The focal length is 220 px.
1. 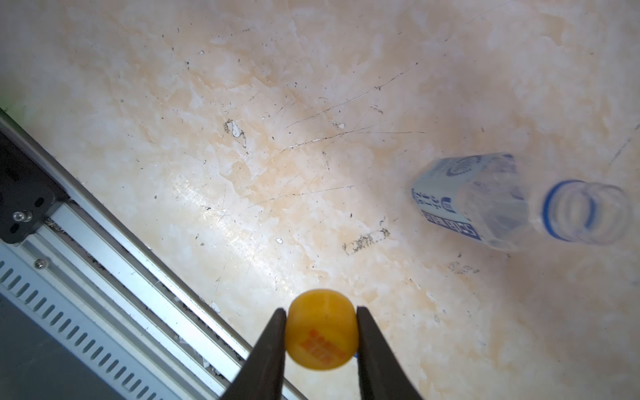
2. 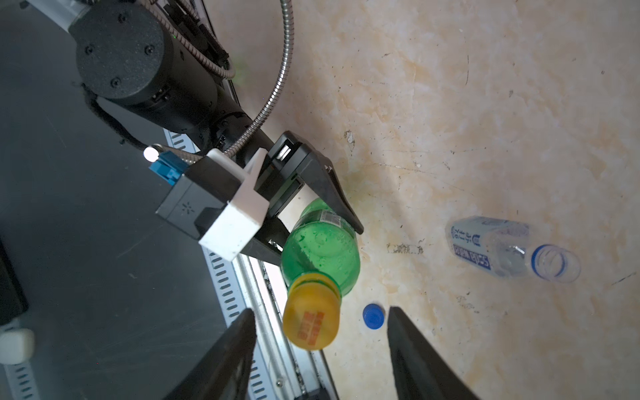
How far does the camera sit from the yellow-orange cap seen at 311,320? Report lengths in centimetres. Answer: 11.4 cm
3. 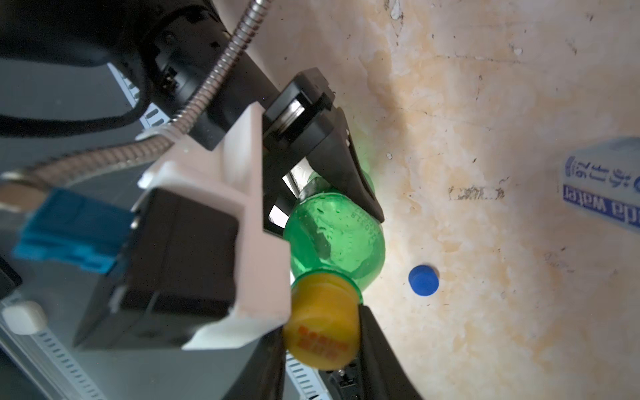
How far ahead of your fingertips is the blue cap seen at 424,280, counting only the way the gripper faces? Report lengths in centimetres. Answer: 13.4 cm
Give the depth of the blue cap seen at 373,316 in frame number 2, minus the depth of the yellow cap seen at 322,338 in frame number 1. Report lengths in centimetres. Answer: 26.7 cm
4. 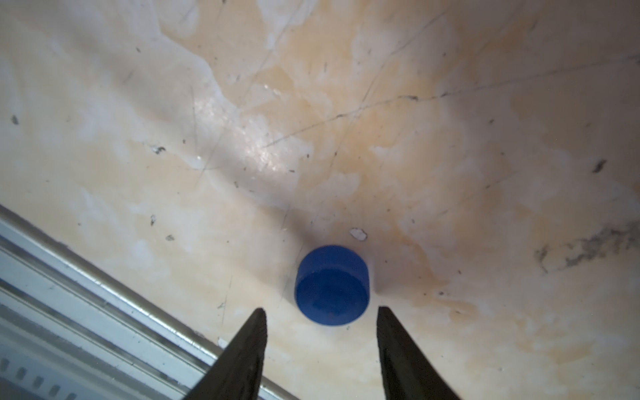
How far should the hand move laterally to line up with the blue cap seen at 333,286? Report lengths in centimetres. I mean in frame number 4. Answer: Right 0.4 cm
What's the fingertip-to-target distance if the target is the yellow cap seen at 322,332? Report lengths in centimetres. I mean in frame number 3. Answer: 1.7 cm
